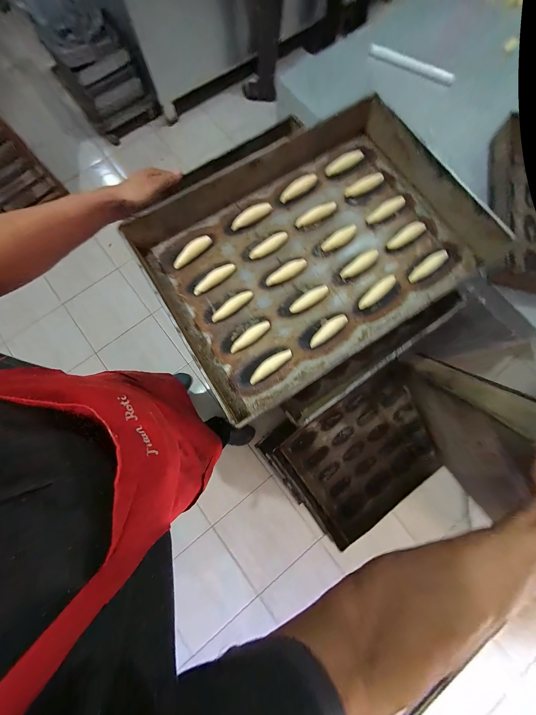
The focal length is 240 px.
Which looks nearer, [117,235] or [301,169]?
[301,169]

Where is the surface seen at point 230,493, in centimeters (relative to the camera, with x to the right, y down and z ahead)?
(-20.6, 74.7, 134.4)

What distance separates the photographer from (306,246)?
16.87 inches

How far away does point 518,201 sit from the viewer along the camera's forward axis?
0.688 meters

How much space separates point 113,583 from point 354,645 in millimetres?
234

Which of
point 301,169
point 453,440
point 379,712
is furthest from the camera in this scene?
point 453,440

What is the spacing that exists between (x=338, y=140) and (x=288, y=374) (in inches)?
18.39

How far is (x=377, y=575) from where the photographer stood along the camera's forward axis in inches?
10.89

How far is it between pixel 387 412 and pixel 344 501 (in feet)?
1.084

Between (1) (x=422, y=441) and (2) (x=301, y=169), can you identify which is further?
(1) (x=422, y=441)

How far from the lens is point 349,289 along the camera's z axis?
413mm

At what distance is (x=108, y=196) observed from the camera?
40.2cm

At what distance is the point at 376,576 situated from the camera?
27.6 centimetres

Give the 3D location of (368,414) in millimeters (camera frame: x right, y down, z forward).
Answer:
(358, 202, 864)

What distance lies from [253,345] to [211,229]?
22.9 centimetres

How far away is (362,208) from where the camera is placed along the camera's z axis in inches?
17.37

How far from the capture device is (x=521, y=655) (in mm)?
1295

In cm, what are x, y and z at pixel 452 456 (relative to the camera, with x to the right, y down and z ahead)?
(59.5, 32.1, 78.8)

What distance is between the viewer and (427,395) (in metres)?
0.827

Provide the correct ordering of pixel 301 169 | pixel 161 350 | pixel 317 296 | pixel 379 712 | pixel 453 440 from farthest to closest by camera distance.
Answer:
pixel 161 350 → pixel 453 440 → pixel 301 169 → pixel 317 296 → pixel 379 712

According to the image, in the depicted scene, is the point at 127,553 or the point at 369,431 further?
the point at 369,431

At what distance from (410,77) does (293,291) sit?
99.0 cm

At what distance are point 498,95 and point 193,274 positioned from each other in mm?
1150
